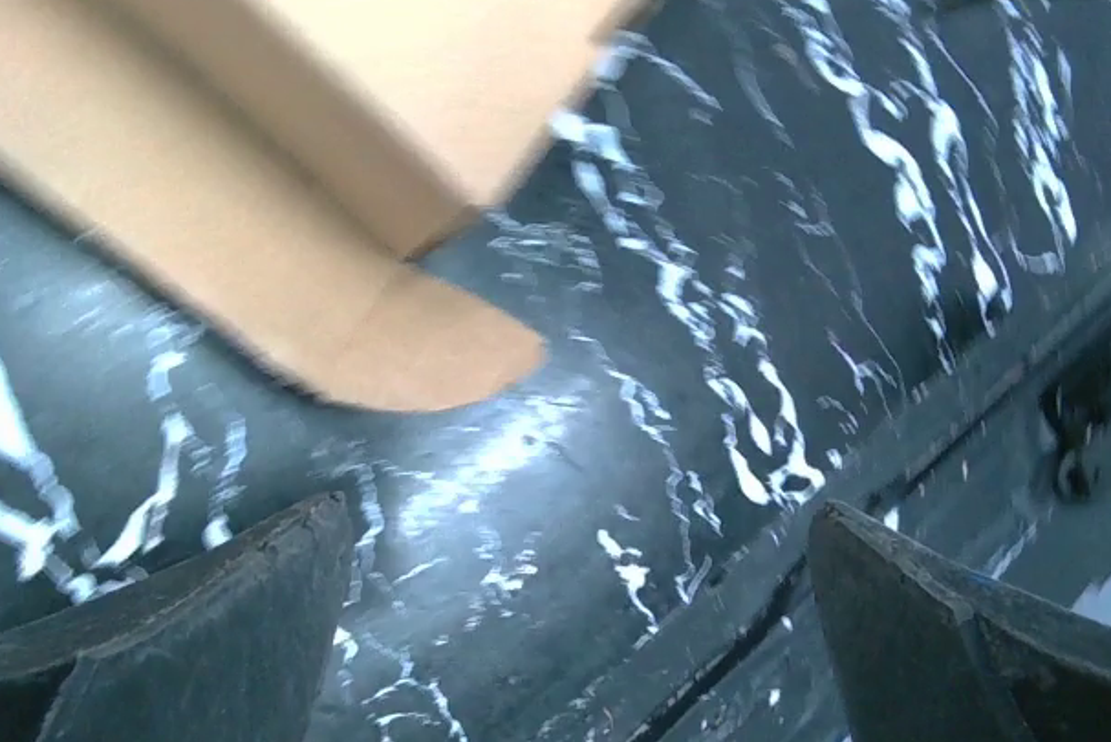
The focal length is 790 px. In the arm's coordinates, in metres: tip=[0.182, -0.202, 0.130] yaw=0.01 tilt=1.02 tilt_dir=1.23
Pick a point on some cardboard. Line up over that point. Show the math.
Cardboard: pixel (19, 72)
Spot straight below the gripper: (401, 492)
Offset right in the image ≈ -0.103 m
Offset up in the image ≈ 0.108 m
Image right, in the arm's axes = (cos(yaw), sin(yaw)) = (cos(0.01), sin(0.01)) = (1.000, 0.010)
Image up, in the arm's axes = (-sin(yaw), cos(yaw)) = (-0.010, 1.000)
Move = offset right · image right + offset up · image up = -0.103 · (1.000, 0.010) + 0.108 · (-0.010, 1.000) = (-0.104, 0.107) m
Target = tip + move = (0.182, -0.202) + (-0.104, 0.107) = (0.078, -0.095) m
Distance to move = √((-0.104)² + 0.107²) = 0.149 m
Lined up before the move (within 0.02 m)? 0.149 ≥ 0.02, so no
